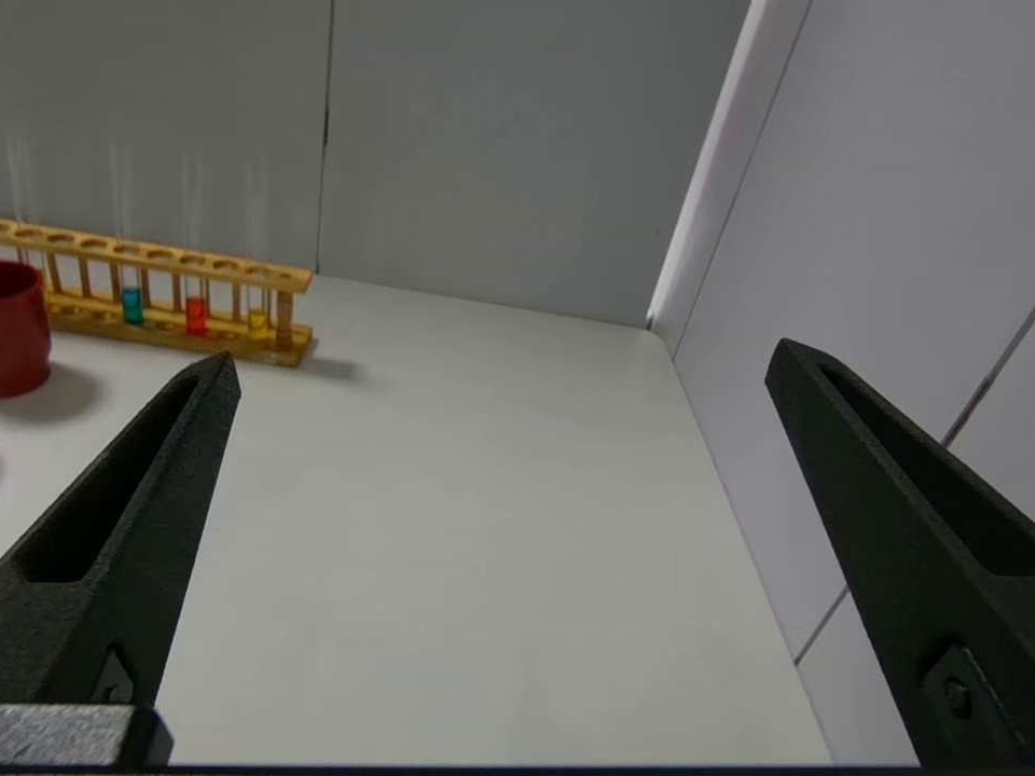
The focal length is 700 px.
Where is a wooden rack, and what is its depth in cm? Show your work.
Position in the image: (53, 249)
Opposite edges: (65, 330), (80, 232)
Span in the image = sqrt((80 - 65)^2 + (330 - 232)^2) = 99 px
True span ≈ 9.3 cm
Distance = focal length * true span / span in the image = 700 * 9.3 / 99 = 65.8 cm
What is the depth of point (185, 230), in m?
0.83
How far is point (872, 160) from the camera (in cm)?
46.4
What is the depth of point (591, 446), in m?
0.63
